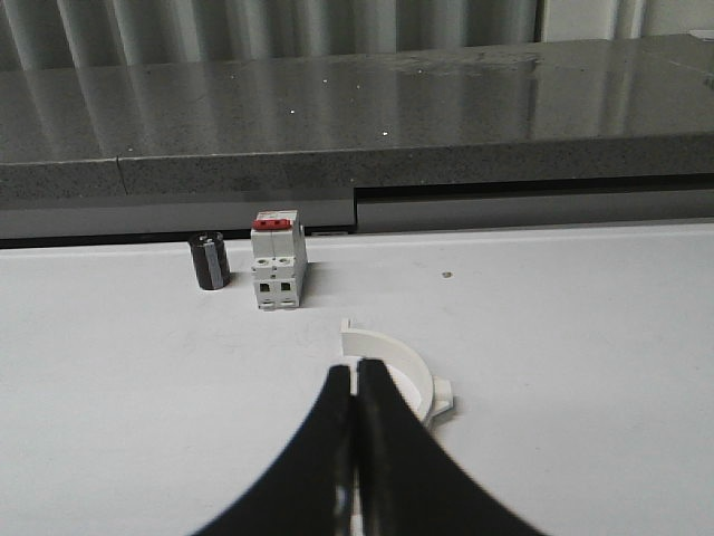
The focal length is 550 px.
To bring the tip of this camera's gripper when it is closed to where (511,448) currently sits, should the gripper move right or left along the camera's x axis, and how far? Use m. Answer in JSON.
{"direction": "right", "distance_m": 0.089}

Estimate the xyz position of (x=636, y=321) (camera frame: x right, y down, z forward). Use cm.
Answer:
(21.5, 5.0, 42.1)

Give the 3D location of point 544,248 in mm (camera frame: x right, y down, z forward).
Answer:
(184, -6, 528)

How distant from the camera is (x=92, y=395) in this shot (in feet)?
1.264

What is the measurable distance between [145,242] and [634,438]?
489mm

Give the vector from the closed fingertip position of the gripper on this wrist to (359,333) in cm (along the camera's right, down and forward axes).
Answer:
(0.2, 2.4, 27.9)

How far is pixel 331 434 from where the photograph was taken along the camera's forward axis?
0.084 metres

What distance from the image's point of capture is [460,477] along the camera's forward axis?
0.073 meters

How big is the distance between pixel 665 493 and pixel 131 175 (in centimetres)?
50.1

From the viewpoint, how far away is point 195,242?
0.479 metres

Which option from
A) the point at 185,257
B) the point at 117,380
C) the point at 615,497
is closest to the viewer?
the point at 615,497

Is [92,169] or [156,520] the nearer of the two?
[156,520]

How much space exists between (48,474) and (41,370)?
0.361ft

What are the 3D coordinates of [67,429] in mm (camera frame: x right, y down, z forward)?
(-185, 112, 358)

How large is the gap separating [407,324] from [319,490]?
14.57 inches

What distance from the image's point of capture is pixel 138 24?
3.332ft

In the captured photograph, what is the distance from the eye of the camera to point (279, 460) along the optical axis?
0.078 metres

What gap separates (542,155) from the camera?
51.6 centimetres

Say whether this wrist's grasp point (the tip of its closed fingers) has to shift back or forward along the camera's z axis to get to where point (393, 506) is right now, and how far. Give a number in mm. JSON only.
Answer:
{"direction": "back", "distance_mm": 49}

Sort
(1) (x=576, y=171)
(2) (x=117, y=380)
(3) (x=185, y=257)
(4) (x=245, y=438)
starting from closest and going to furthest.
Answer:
1. (4) (x=245, y=438)
2. (2) (x=117, y=380)
3. (1) (x=576, y=171)
4. (3) (x=185, y=257)

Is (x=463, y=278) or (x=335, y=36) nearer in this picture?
(x=463, y=278)

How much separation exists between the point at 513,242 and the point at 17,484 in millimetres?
440

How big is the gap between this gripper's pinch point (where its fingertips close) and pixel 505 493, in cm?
21.9

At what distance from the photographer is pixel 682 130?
0.515 meters

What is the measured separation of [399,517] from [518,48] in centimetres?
100.7

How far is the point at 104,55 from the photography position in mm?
1056

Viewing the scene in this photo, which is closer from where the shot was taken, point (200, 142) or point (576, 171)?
point (576, 171)
